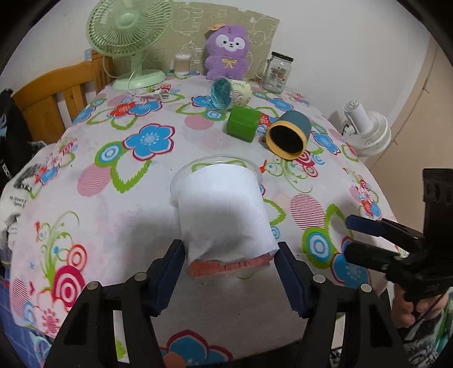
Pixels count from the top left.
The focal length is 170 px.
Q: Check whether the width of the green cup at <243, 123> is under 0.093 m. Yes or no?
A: yes
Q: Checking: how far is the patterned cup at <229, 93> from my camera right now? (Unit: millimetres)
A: Roughly 297 mm from the viewpoint.
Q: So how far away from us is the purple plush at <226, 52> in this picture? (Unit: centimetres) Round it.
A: 39 cm or so.
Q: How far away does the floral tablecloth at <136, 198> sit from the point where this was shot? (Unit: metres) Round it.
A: 0.18 m.
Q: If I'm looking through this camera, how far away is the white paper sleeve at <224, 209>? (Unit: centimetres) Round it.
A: About 9 cm from the camera.
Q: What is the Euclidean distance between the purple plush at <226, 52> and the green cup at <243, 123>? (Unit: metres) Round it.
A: My estimate is 0.35 m.
